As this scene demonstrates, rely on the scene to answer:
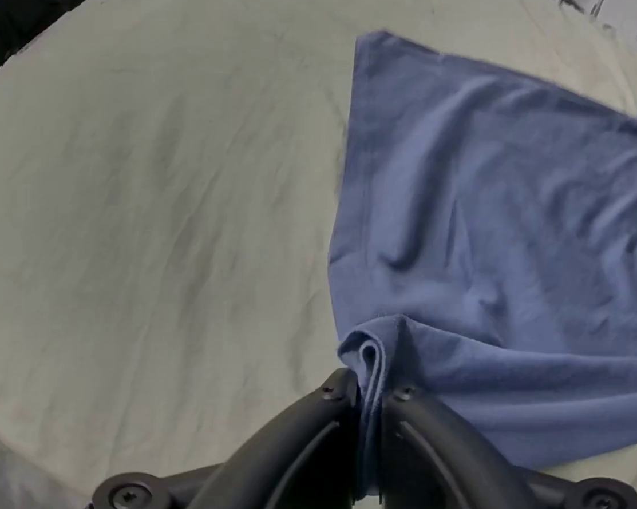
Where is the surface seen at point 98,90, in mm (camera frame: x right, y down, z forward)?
(-270, -185, 302)

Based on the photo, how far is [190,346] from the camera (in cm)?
17.4

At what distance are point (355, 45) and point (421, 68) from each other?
0.097m

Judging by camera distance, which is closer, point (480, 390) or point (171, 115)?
point (480, 390)

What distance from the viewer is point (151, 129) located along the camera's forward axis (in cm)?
25.9

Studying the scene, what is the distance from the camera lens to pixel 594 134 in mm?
261

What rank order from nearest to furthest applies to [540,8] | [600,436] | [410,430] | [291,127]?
[410,430] < [600,436] < [291,127] < [540,8]

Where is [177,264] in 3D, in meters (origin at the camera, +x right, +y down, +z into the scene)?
(-0.090, 0.007, 0.196)

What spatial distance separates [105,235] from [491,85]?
38.5 cm

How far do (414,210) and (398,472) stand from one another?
0.163 metres

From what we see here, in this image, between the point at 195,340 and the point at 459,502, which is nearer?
the point at 459,502

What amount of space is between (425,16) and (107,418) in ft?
2.004

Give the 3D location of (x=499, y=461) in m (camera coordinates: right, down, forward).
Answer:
(0.037, 0.046, 0.054)

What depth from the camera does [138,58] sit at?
13.18 inches

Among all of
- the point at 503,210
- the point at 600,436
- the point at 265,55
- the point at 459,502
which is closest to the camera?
the point at 459,502

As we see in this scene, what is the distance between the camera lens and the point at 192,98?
28.2 cm

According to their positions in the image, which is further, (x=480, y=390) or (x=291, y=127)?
(x=291, y=127)

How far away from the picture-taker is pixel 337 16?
386 millimetres

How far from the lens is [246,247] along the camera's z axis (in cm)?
20.4

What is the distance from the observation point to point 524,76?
0.297 metres

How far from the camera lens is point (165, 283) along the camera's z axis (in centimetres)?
19.0

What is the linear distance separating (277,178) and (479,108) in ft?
0.666

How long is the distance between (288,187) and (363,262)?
0.257ft
